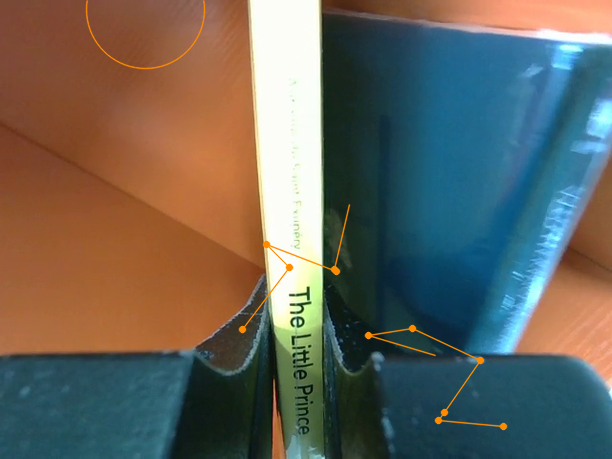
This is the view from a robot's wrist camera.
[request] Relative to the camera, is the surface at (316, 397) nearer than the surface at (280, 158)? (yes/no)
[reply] no
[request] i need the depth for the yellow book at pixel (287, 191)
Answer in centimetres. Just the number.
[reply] 8.5
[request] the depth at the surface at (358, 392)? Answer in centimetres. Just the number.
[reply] 4.6
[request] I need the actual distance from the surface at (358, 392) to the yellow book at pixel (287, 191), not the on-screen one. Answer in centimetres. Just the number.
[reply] 5.0
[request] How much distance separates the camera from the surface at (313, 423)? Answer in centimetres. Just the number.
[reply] 11.2
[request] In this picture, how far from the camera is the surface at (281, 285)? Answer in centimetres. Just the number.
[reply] 9.3
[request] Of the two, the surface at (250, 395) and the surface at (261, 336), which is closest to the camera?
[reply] surface at (250, 395)
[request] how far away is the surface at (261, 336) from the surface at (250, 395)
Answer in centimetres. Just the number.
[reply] 2.6
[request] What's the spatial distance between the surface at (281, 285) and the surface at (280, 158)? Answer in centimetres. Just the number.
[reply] 3.2
